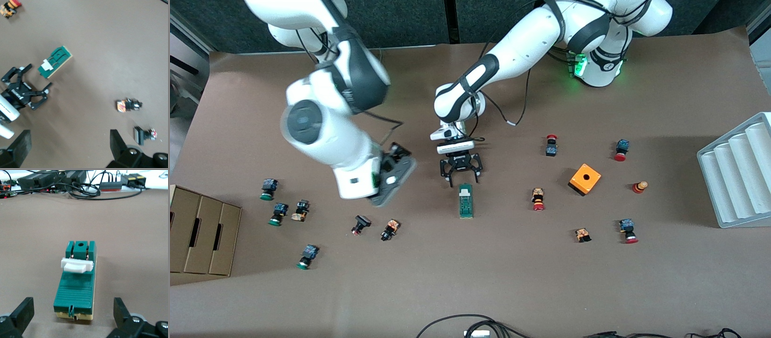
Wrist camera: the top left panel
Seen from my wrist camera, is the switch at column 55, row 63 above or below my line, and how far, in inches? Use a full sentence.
The gripper-frame vertical offset from the gripper line to the switch at column 55, row 63 comes out to 4 in up.
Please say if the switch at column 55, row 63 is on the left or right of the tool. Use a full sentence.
The switch at column 55, row 63 is positioned to the gripper's left.
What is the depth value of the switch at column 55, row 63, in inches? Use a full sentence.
The range from the camera to the switch at column 55, row 63 is 17 in.
